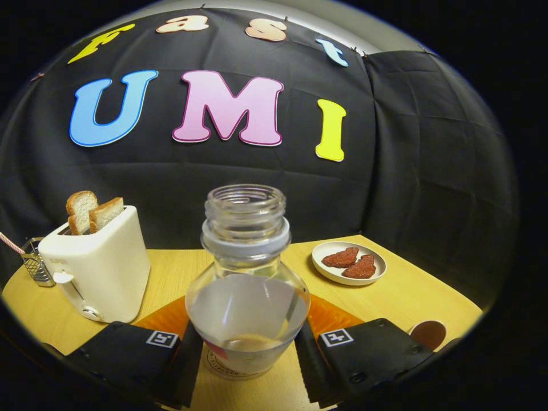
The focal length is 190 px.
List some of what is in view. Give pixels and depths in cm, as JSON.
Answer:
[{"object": "worktop", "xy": [395, 291], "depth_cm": 31.3}, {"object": "bottle", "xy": [247, 285], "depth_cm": 7.8}]

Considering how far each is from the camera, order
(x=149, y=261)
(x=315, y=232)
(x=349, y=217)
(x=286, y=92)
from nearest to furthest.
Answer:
(x=149, y=261) → (x=286, y=92) → (x=315, y=232) → (x=349, y=217)

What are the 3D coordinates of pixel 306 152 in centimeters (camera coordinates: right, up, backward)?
(12.6, 22.5, -66.6)

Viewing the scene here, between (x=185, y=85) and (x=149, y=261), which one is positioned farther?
(x=185, y=85)

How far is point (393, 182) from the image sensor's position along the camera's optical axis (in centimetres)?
83.6

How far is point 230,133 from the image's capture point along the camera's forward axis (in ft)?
1.741

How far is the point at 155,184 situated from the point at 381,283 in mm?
677

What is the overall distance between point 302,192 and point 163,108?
587mm

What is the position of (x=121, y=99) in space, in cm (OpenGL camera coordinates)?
(-46.0, 40.3, -34.2)

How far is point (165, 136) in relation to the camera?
1.478 ft

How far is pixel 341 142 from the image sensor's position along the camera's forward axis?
0.741 m

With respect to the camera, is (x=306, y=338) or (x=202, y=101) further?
(x=202, y=101)

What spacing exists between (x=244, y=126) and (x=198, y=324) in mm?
596

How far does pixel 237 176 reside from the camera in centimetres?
57.2

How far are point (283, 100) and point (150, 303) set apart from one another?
77.1 cm

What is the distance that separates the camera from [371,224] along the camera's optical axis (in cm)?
92.6

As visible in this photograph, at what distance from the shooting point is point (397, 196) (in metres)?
0.827

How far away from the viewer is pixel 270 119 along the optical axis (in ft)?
1.891
